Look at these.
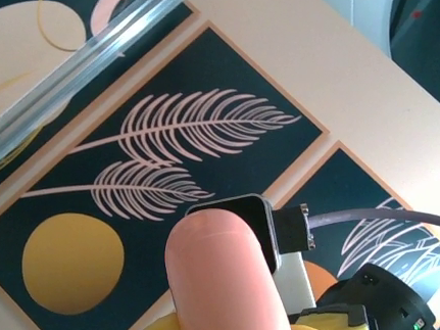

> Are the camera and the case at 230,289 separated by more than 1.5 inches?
Yes
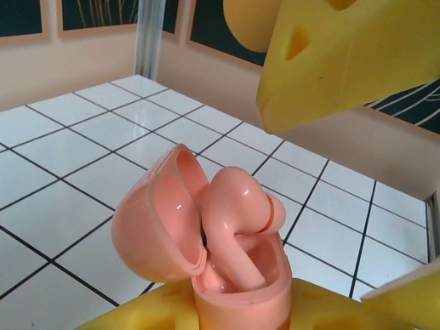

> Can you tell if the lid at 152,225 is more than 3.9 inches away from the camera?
No
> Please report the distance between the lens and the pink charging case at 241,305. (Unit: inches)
Around 2.5 inches.
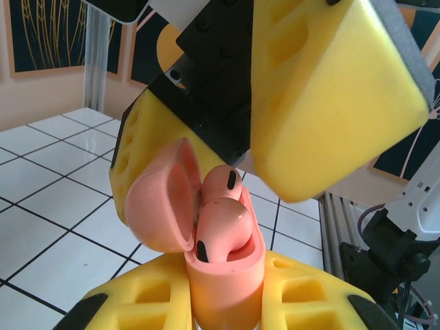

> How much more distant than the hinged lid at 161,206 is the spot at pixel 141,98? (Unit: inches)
2.4 inches, approximately.
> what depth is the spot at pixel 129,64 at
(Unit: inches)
Roughly 29.9 inches from the viewpoint.
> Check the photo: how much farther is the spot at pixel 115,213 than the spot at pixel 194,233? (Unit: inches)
Estimated 15.2 inches.
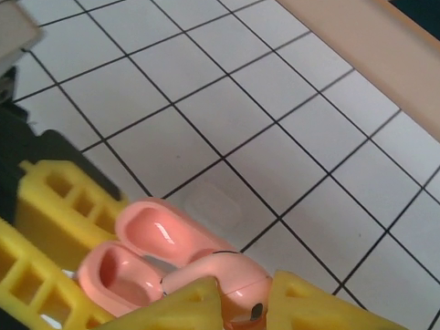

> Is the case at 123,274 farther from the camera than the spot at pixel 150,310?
Yes
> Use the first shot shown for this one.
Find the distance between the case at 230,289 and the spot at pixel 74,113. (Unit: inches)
30.1 inches
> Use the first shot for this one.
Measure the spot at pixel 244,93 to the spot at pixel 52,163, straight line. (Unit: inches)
15.1 inches or so.
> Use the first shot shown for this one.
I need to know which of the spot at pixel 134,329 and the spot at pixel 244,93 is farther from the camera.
Farther: the spot at pixel 244,93
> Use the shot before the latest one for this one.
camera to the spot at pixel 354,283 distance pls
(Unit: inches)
It's about 18.1 inches away.
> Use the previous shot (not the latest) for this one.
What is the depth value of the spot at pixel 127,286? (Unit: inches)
Depth: 2.6 inches.
